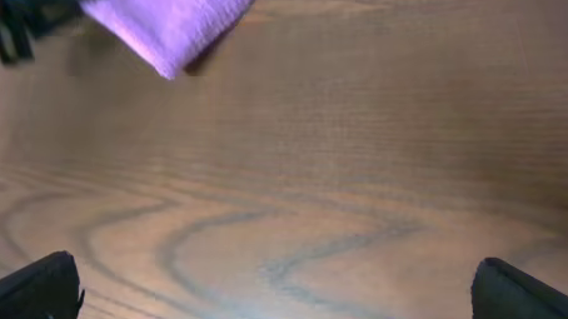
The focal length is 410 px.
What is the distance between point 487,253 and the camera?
0.26 meters

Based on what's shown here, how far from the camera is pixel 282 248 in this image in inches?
11.80

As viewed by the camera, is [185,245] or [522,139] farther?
[185,245]

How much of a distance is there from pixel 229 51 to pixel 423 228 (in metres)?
0.23

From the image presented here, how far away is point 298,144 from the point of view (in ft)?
1.06

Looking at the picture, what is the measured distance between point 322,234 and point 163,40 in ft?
0.74

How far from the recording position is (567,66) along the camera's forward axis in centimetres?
27.4

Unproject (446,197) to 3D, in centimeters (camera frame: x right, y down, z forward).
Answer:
(10.7, 2.5, 27.4)

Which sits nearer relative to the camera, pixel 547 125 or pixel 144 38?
pixel 547 125

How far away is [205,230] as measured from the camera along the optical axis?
1.067 feet

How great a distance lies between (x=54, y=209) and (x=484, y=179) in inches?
14.75

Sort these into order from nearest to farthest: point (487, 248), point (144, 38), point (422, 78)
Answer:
point (487, 248), point (422, 78), point (144, 38)

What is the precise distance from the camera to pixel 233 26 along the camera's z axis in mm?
387

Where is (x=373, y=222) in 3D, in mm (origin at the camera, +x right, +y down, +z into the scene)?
(61, 43, 284)

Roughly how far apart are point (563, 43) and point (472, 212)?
135mm

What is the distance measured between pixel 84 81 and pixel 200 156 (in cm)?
18.8

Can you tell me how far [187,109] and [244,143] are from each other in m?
0.07

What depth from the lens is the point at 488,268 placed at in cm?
9.2

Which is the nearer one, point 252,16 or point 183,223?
point 183,223

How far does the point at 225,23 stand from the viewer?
14.96 inches

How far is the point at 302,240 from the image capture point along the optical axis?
0.30m

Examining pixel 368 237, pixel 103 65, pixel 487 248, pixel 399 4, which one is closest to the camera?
pixel 487 248

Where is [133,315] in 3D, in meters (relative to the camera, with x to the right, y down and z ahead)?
(-0.119, 0.123, 0.322)
